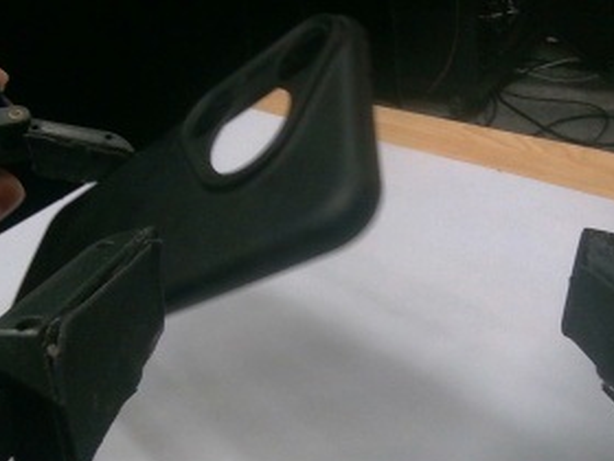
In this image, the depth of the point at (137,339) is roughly 83mm.
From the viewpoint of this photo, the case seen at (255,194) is 116mm away.
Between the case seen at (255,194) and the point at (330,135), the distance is 23mm.
